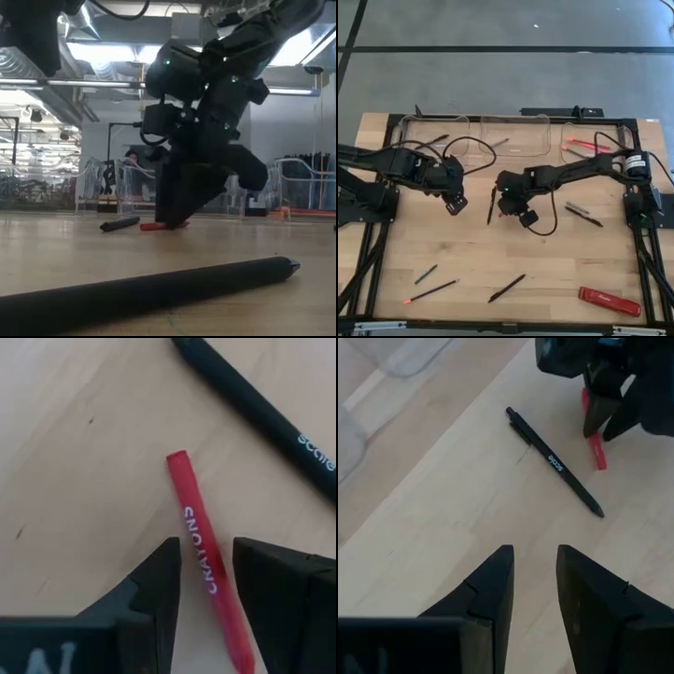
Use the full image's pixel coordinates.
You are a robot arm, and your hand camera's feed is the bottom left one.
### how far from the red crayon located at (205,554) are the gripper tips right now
around 0.4 centimetres

